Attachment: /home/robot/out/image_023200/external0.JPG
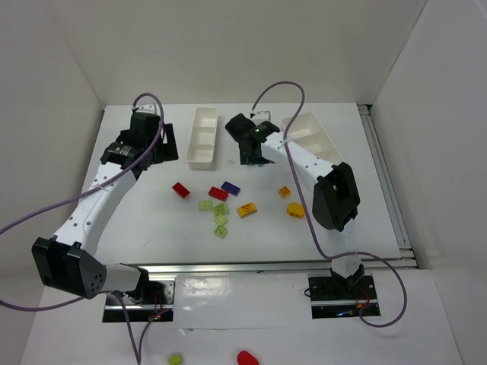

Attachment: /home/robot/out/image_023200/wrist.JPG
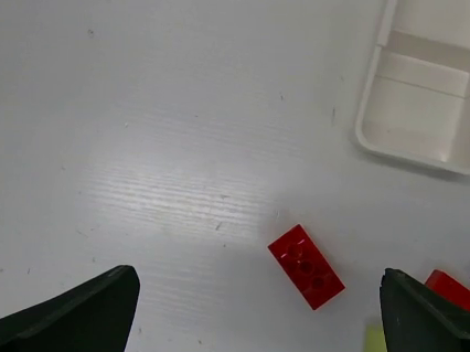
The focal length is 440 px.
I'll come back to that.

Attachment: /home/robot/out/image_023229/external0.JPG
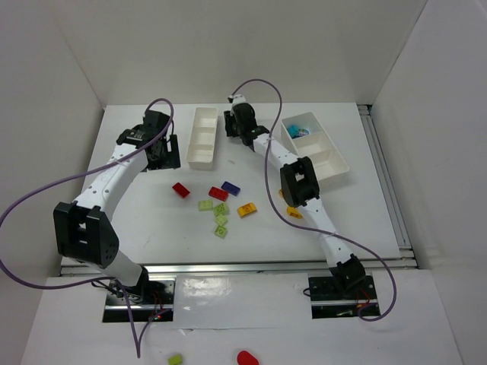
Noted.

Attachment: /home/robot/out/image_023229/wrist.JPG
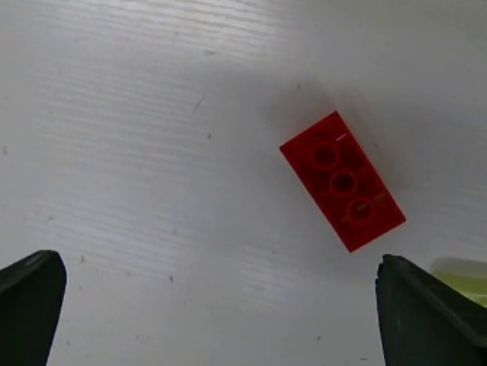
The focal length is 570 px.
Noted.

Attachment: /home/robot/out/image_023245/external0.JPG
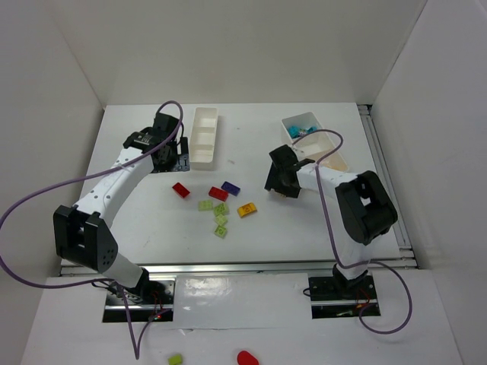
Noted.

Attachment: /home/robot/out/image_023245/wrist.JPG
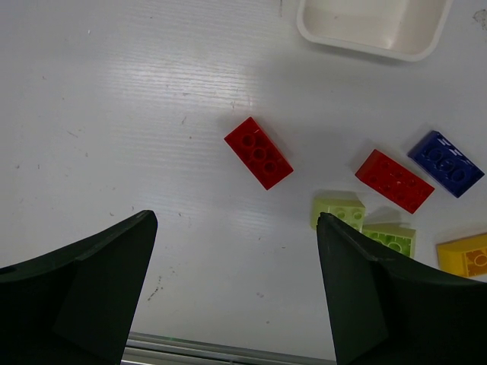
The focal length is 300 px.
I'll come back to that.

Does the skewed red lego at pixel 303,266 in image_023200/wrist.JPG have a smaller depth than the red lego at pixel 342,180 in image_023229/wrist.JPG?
No.
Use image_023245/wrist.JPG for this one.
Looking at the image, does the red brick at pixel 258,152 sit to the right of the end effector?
Yes.
